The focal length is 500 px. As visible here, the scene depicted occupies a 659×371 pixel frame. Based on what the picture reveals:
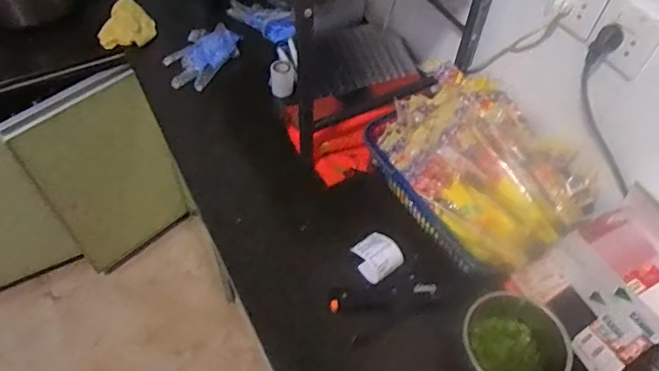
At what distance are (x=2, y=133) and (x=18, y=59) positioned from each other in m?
0.20

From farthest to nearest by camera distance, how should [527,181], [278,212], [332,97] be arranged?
[332,97]
[278,212]
[527,181]

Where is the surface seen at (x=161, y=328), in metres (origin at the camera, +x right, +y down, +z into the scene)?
(-0.530, 0.450, 1.571)

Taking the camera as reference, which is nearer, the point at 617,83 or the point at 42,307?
the point at 617,83

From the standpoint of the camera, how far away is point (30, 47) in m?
1.18

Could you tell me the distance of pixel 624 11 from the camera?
2.165 ft

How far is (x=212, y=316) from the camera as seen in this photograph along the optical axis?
1.58 metres

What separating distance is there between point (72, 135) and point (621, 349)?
1252mm

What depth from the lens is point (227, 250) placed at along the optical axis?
0.86 metres

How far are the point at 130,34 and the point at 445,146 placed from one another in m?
0.78

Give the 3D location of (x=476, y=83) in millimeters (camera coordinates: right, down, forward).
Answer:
(265, -184, 908)

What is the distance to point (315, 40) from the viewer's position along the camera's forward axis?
1.09 m

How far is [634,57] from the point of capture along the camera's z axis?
2.226ft

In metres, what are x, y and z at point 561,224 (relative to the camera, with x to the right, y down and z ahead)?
(0.356, 0.060, 0.779)

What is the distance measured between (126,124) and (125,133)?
1.21 inches

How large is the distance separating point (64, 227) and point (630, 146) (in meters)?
1.48

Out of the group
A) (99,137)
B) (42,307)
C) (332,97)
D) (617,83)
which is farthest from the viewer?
(42,307)

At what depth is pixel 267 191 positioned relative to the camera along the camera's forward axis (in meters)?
0.93

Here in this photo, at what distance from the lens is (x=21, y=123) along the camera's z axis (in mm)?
1134

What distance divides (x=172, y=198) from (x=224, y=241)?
2.679 feet

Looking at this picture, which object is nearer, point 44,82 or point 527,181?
point 527,181

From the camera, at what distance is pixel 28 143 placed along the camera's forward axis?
1188 mm

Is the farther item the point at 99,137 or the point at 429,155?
the point at 99,137
